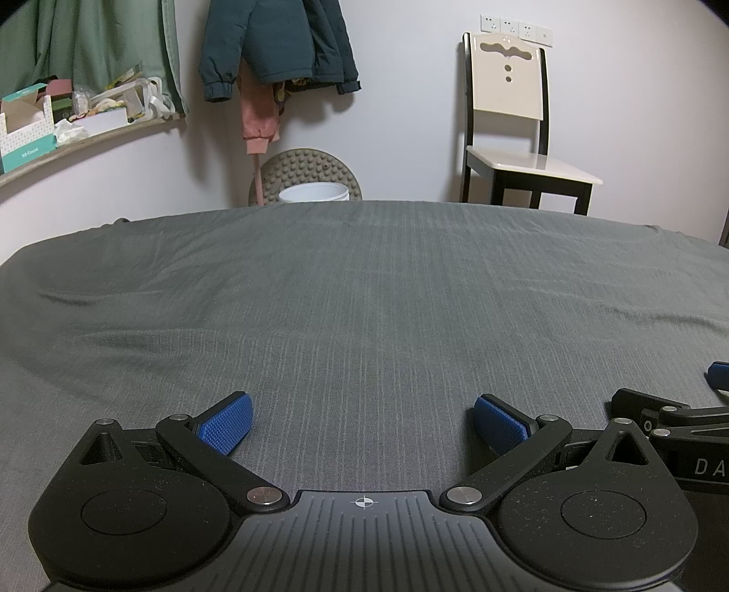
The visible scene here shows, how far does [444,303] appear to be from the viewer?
21.6 cm

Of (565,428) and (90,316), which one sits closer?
(565,428)

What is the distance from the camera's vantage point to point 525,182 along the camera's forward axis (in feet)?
2.655

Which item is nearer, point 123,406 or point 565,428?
point 565,428

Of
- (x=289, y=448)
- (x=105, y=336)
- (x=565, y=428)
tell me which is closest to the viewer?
(x=565, y=428)

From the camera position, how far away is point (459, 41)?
0.988 metres

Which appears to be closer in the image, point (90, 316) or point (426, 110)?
point (90, 316)

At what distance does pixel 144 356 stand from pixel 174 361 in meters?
0.026

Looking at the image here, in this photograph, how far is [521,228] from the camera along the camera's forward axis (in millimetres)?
326

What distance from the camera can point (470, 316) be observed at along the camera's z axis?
20.5 cm

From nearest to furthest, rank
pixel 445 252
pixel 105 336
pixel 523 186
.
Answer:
pixel 105 336 < pixel 445 252 < pixel 523 186

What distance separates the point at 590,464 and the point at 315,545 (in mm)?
66

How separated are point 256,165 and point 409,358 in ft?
4.258

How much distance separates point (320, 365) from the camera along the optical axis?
175mm

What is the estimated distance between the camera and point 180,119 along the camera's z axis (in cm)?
86.0

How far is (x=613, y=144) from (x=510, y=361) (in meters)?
1.704

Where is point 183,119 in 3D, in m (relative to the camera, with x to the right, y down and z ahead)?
(-0.586, -0.640, 0.878)

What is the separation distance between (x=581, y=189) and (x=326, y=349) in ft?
3.309

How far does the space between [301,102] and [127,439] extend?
145.5 cm

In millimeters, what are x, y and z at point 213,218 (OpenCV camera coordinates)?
(-174, -111, 367)

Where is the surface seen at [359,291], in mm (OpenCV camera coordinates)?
(1, -13, 230)

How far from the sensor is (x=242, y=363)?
0.176 meters

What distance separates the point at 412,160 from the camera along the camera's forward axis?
132.2cm
